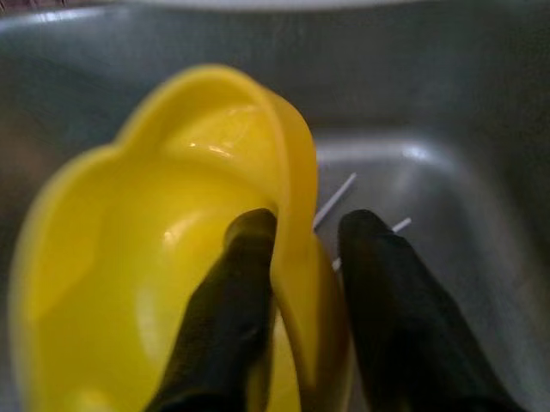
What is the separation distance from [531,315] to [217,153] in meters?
0.244

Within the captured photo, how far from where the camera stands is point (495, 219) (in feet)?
0.840

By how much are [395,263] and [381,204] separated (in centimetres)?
23.9

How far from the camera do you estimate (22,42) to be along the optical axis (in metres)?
0.206

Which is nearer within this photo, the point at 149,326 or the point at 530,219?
the point at 149,326

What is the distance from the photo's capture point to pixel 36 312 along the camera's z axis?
0.116m

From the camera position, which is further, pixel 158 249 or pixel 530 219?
pixel 530 219

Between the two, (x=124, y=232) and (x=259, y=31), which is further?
(x=259, y=31)

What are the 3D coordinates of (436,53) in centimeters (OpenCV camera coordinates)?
(10.3, -9.2, 21.2)

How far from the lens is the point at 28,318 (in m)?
0.114

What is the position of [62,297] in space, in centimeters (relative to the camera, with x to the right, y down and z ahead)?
(-7.5, 3.5, 12.2)

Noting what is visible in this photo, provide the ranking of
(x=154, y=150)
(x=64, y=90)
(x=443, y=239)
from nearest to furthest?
(x=154, y=150) → (x=64, y=90) → (x=443, y=239)

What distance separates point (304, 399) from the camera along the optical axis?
0.207 feet

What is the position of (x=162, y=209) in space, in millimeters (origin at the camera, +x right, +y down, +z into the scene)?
(-42, 3, 132)

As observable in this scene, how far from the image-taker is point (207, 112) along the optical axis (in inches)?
4.11

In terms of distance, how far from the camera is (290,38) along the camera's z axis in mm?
208

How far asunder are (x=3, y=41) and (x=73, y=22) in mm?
45

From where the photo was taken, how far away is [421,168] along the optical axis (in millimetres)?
288

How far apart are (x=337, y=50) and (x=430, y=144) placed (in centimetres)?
11.9

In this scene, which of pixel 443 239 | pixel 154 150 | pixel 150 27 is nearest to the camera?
pixel 154 150

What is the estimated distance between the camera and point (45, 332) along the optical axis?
116 millimetres

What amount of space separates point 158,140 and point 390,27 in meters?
0.161
